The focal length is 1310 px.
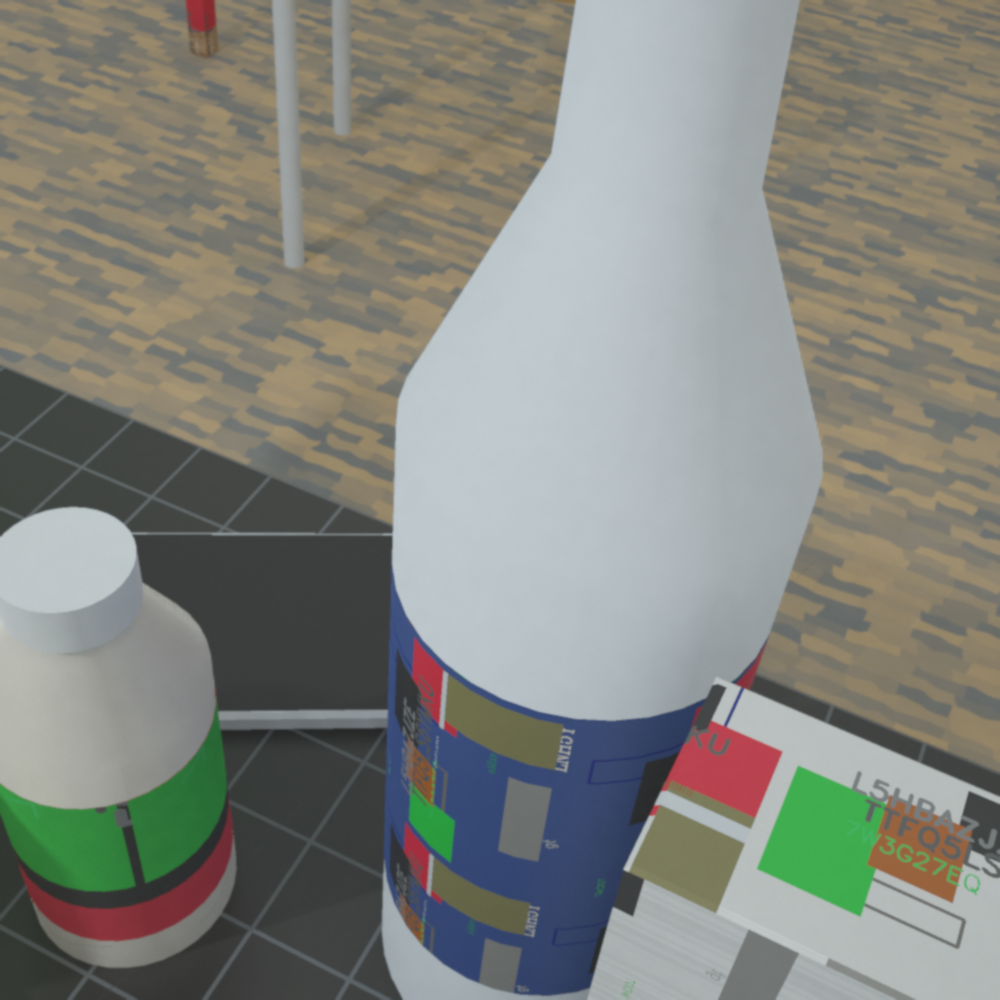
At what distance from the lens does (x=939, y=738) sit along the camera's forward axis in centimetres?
137.2

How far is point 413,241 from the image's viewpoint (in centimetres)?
194.5

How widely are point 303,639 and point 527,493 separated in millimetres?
230

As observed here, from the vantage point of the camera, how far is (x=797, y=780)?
0.627ft

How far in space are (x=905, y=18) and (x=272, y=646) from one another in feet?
8.506

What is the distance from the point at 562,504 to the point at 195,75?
7.331 feet

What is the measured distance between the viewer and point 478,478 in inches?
8.23

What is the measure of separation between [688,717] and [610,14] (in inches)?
4.92

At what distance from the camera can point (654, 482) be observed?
0.201 m

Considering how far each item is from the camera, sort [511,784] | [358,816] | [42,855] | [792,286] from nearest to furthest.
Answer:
[511,784]
[42,855]
[358,816]
[792,286]

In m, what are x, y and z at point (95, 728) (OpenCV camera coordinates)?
(-0.087, 0.049, 0.282)

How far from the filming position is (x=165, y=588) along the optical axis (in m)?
0.430

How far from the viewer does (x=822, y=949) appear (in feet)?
0.566

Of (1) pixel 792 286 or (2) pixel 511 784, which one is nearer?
(2) pixel 511 784

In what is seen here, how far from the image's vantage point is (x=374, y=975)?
1.153 ft

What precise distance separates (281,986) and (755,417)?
0.734ft

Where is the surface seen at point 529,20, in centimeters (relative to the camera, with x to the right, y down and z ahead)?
(5.6, -91.2, 249.8)

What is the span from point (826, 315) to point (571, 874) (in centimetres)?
171.9

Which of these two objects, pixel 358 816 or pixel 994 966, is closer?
pixel 994 966

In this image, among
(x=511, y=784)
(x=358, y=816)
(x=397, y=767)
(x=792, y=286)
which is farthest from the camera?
(x=792, y=286)

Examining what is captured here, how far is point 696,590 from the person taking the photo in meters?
0.211

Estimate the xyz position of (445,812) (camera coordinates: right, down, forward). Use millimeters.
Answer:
(-11, 64, 270)
